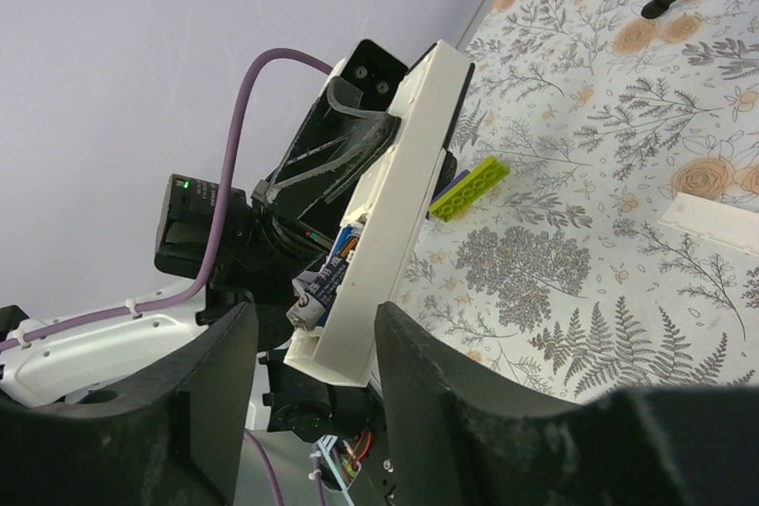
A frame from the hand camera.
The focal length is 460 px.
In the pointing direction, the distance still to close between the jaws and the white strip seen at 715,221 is 160 mm.
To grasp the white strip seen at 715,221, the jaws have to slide right.
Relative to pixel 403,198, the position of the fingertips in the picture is lower.
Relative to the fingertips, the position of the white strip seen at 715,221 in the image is higher.
